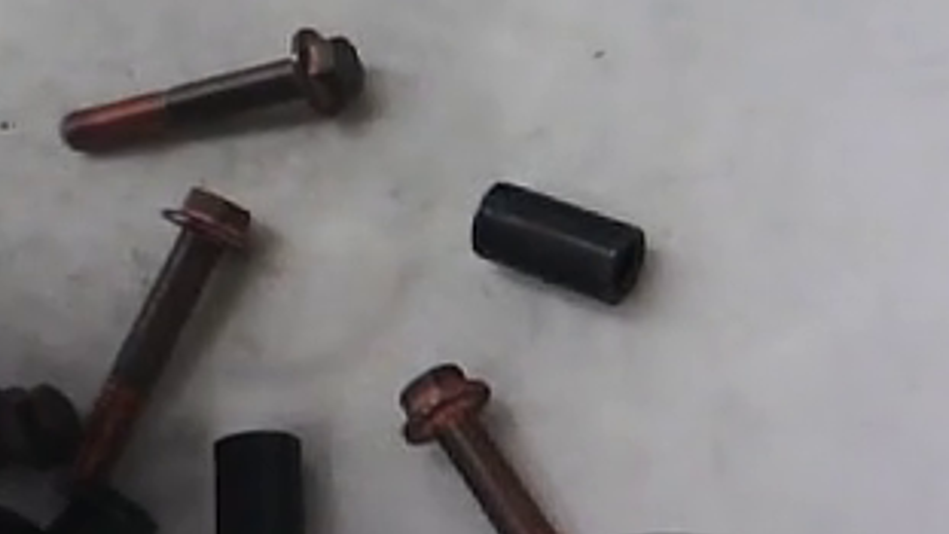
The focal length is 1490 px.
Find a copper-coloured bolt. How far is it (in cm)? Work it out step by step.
Location: (215, 227)
Endpoints: (86, 430), (223, 199)
Span in the image = √((223 − 86)² + (430 − 199)²) = 269 px
Real span ≈ 5.8 cm
Distance from the camera = focal length × real span ÷ span in the image = 1490 × 5.8 ÷ 269 = 32.1 cm
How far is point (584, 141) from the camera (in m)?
0.331
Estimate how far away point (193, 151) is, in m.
0.351
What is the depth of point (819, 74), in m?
0.324
